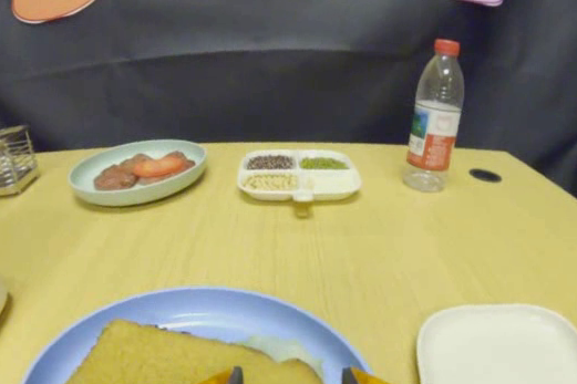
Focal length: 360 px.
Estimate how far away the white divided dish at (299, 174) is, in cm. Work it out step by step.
Actual size ≈ 16.5 cm
Edge pixels: (237, 176), (360, 176)
Size in the image = 360 − 237 = 123 px
Distance = focal length × actual size / size in the image = 360 × 16.5 / 123 = 48.3 cm
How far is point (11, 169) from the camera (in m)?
0.40
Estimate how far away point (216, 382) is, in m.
0.13
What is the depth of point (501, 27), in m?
0.65
